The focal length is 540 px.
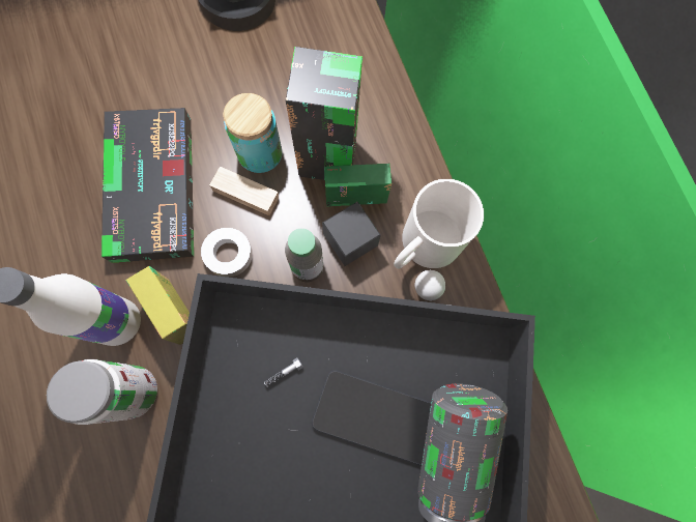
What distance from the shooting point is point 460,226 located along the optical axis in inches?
28.16

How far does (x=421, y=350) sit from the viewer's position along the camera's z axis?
2.249 ft

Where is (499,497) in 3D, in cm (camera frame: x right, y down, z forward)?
(18.6, 29.0, 64.4)

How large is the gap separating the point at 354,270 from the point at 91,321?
0.310 m

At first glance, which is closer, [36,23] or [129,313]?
[129,313]

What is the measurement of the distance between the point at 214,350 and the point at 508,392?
0.374 m

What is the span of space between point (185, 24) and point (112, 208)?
30.3cm

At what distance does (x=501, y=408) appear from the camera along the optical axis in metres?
0.563

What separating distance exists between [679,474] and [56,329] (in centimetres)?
90.7

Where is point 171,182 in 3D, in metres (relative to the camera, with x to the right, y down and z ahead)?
(-0.225, -0.100, 0.703)

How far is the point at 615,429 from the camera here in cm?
98.3

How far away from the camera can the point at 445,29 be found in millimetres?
1135

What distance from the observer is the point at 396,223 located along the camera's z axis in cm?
73.0

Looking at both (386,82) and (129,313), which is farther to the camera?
(386,82)

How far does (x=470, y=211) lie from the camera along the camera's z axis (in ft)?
2.161

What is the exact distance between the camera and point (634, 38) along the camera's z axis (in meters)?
1.895

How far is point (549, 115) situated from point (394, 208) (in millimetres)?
335

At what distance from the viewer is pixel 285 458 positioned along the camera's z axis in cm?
65.2

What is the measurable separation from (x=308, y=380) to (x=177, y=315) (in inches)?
6.92

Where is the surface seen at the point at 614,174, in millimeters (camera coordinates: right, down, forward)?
(381, -124, 739)
